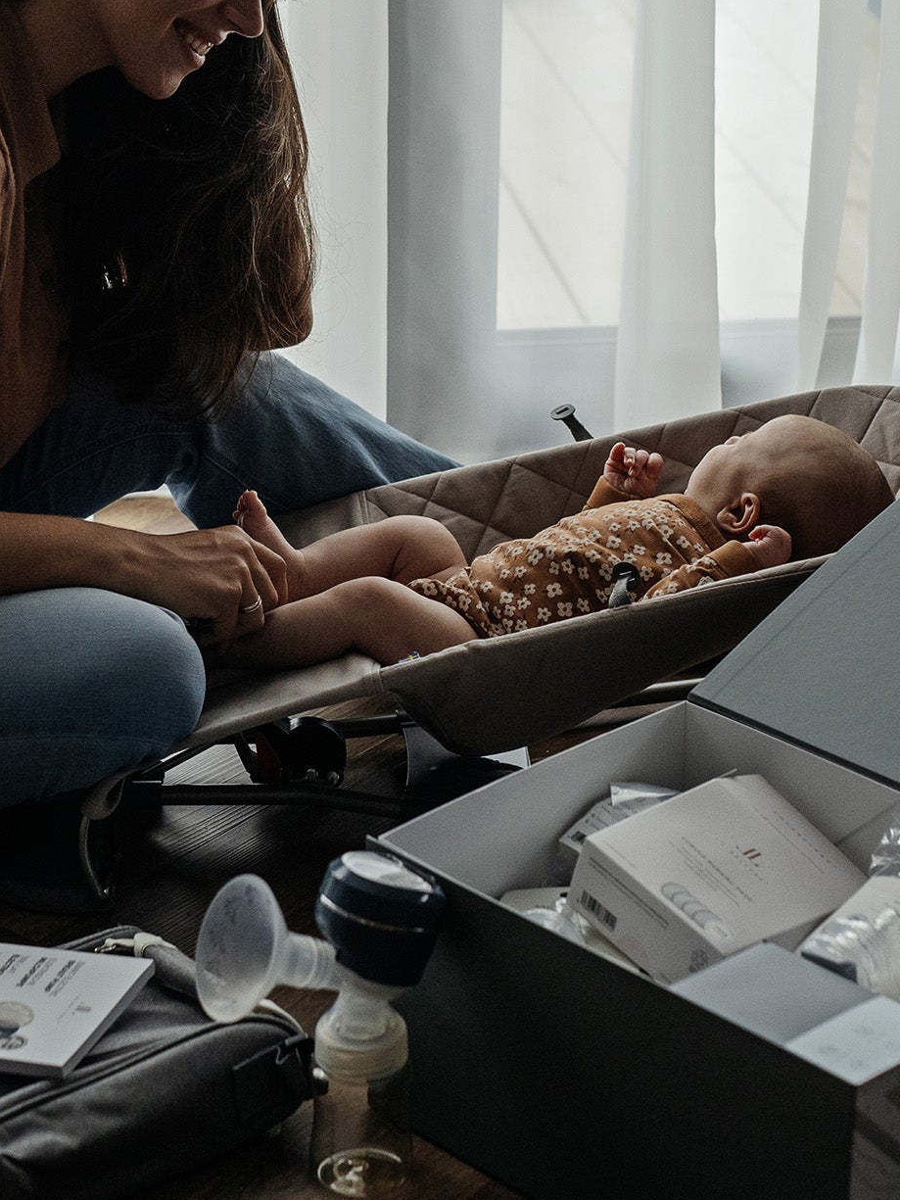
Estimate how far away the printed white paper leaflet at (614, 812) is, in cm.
137.5
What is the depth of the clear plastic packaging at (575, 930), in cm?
128.5
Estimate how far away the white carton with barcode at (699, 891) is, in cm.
127.2
